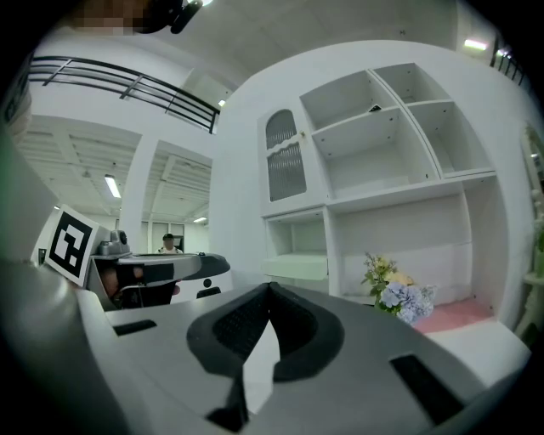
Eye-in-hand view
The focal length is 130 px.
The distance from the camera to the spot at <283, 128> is 22.0 inches.
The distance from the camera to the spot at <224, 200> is 49.7 inches.
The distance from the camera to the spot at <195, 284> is 23.5 inches.
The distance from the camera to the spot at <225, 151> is 54.8 inches.
